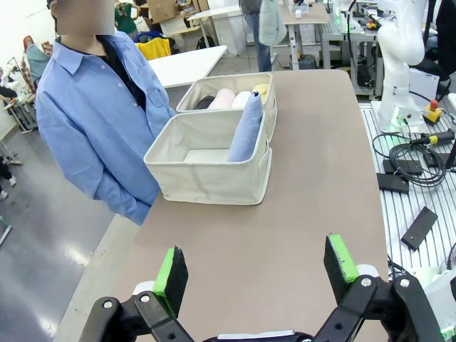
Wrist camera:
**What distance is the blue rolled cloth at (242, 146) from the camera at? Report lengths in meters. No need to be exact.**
0.63 m.

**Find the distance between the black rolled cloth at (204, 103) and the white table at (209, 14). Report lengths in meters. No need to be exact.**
3.18 m.

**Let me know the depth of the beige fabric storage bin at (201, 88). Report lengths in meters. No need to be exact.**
0.91 m.

